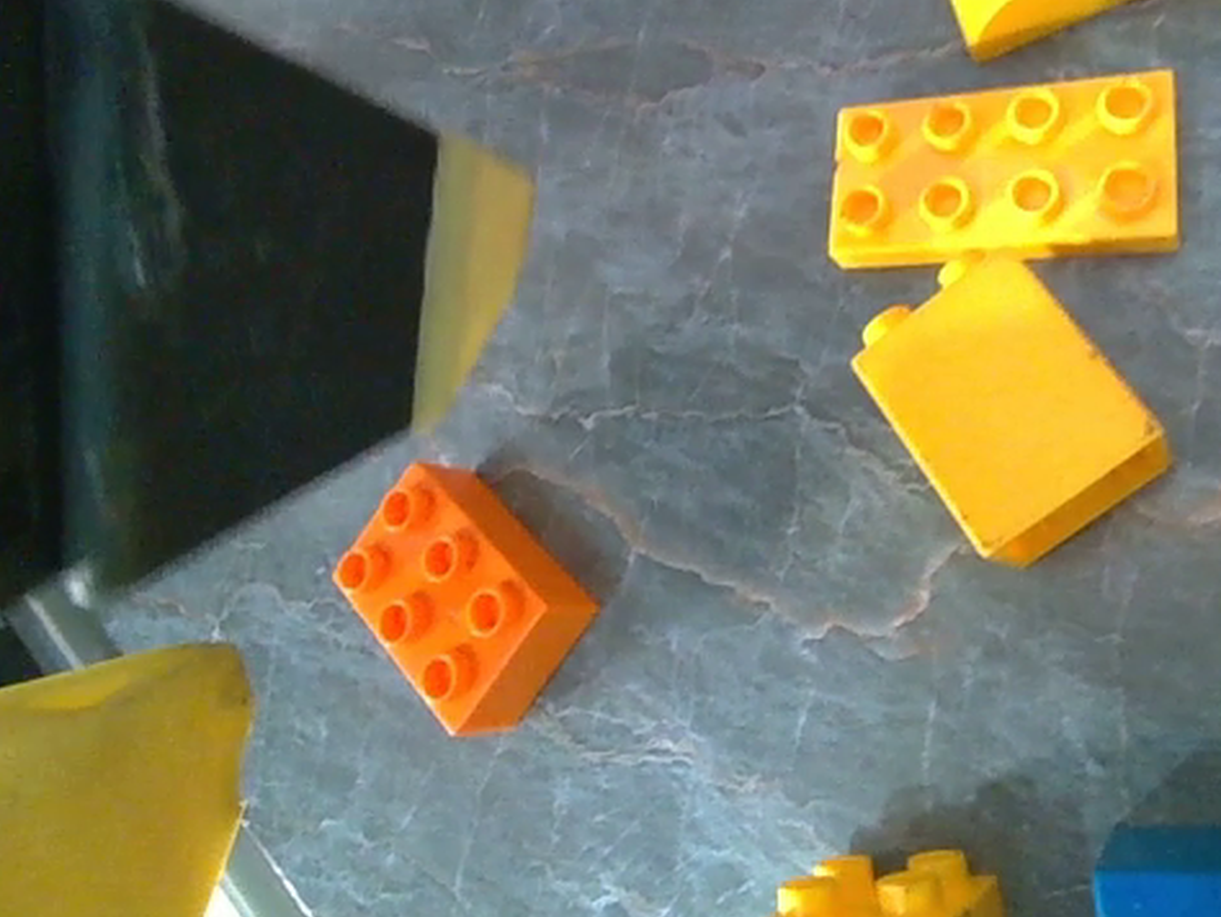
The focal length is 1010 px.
foreground pick, the orange brick seen at x=464, y=596 vs the blue brick seen at x=1201, y=889: the blue brick
longest side of the orange brick seen at x=464, y=596: 5.0 cm
gripper opening for the orange brick seen at x=464, y=596: 3.5 cm
